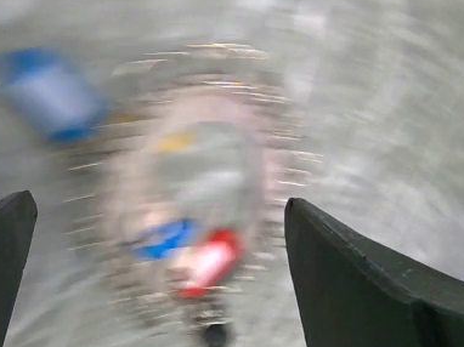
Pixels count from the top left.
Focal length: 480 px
To slide the blue-tagged key seen at 40,84 to the nearest side edge of the photo, which way should it move, right or left? -> left
To start with the leftmost of the two items in the image, which should the arm pick up, the blue-tagged key seen at 40,84 or the red tag seen at 219,252? -> the blue-tagged key
Does a band rising from the image's bottom edge touch the red tag seen at 219,252 before it touches the blue-tagged key seen at 40,84? -> yes
